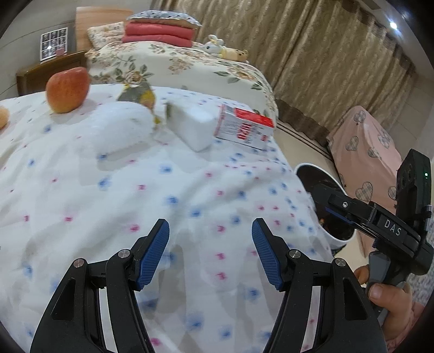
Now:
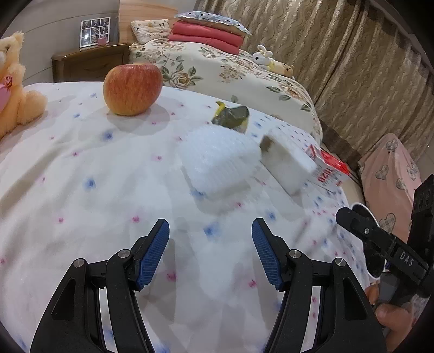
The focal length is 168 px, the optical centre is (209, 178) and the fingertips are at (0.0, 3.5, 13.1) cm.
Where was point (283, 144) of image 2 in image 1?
[178, 105]
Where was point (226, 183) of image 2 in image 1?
[122, 145]
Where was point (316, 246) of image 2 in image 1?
[225, 197]
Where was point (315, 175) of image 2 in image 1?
[230, 133]
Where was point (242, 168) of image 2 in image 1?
[137, 130]
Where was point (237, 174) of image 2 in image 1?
[132, 136]
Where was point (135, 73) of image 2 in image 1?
[64, 77]
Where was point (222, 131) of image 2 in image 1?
[122, 104]
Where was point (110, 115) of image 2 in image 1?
[52, 115]
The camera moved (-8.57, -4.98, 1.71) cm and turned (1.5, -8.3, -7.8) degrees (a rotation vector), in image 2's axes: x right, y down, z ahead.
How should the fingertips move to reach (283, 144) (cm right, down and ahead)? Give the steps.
Match in image 1: (178, 105)
Lens distortion: too large to triangulate
Estimated depth ≈ 18.5 cm
Right of the camera ≈ 8.9 cm
Down from the camera ≈ -4.0 cm
Offset = (right, down, depth) - fingertips = (8.9, -4.0, 18.5) - (0.0, 3.5, 13.1) = (8.9, -7.5, 5.4) cm
Would closing now pinch that exact spot? no
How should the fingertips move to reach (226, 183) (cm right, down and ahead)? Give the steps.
Match in image 1: (122, 145)
Lens distortion: too large to triangulate
Estimated depth ≈ 15.8 cm
Right of the camera = (x - centre x) · depth / focal length = (226 - 209) · 15.8 / 168 = 1.6 cm
Down from the camera = (y - centre y) · depth / focal length = (183 - 178) · 15.8 / 168 = 0.5 cm
Offset = (right, down, depth) - fingertips = (1.6, 0.5, 15.8) - (0.0, 3.5, 13.1) = (1.6, -3.0, 2.7) cm
Would closing now pinch that exact spot? no
